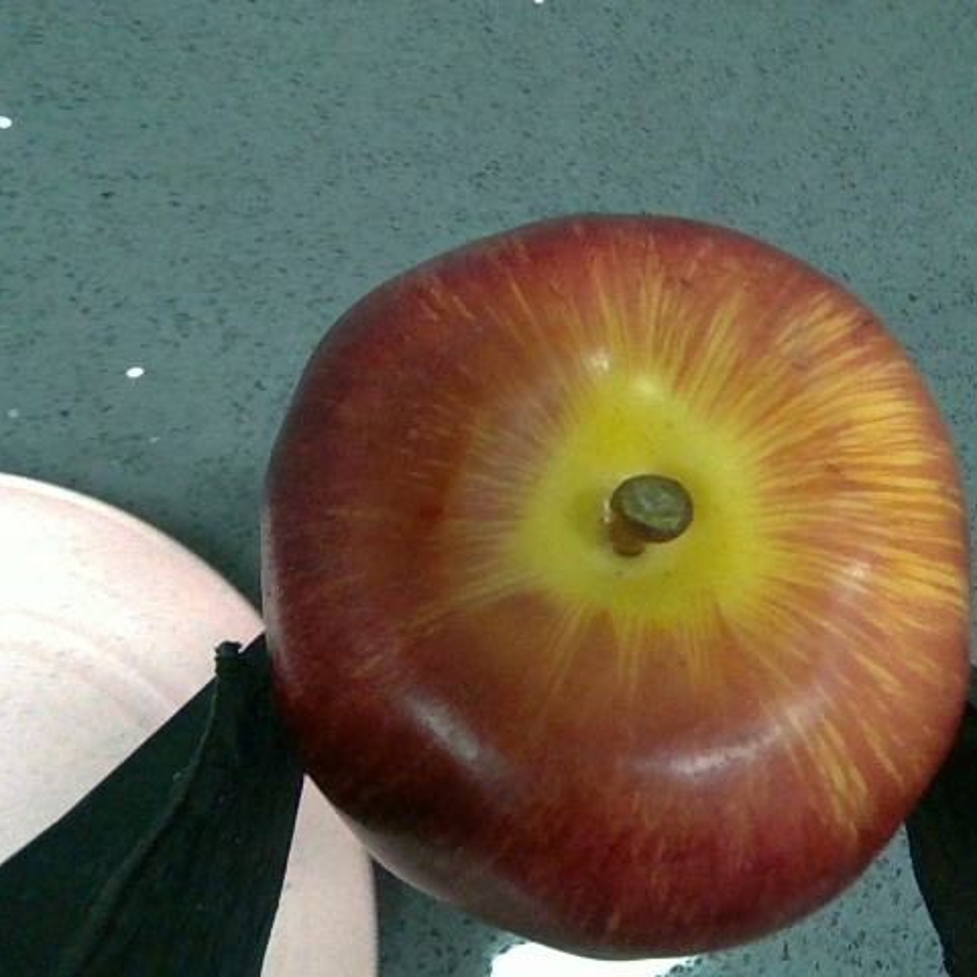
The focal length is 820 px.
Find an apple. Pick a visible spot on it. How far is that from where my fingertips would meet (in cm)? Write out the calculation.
Where the fingertips would meet: pixel (596, 648), depth ~ 10.2 cm
Apple: pixel (617, 601), depth ~ 7.2 cm
Forward = object depth - fingertip depth = 7.2 - 10.2 = -3.0 cm
Right of the fingertips ~ -0.1 cm
Down from the fingertips ~ -1.0 cm
Total distance = sqrt(forward**2 + right**2 + down**2) = sqrt((-3.0)**2 + (-0.1)**2 + (-1.0)**2) = 3.2 cm
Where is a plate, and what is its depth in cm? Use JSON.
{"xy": [41, 629], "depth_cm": 19.4}
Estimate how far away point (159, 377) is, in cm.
23.0
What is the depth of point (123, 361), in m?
0.231
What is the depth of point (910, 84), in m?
0.318
